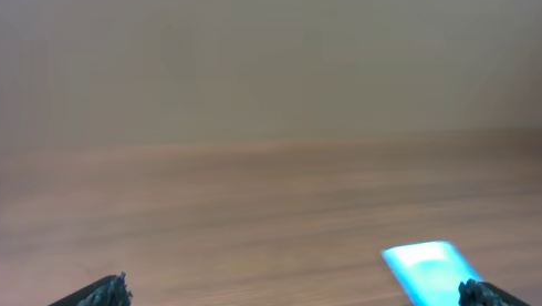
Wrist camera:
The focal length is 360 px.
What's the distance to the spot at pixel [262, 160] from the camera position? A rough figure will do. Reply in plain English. The camera sees the spot at pixel [262, 160] at a depth of 57 cm.
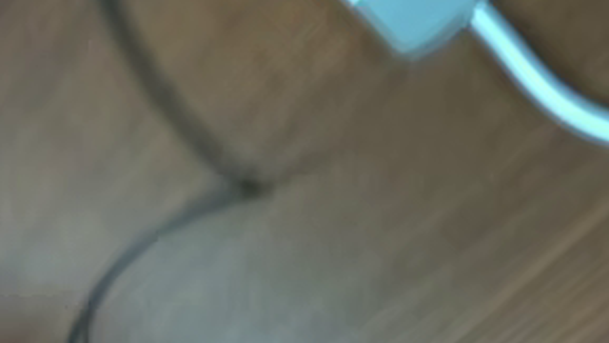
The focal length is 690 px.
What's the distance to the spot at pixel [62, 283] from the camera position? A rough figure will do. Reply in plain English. The camera sees the spot at pixel [62, 283] at a depth of 36 cm.
